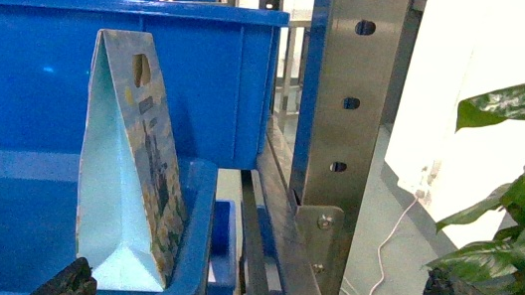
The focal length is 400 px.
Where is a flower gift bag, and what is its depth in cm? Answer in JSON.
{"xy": [131, 163], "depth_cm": 25.8}
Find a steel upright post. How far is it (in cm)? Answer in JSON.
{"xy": [344, 95], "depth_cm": 29.3}
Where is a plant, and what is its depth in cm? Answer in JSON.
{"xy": [516, 202], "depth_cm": 97.0}
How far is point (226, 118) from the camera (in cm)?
45.1
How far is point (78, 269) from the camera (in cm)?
9.2
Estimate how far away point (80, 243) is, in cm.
26.4
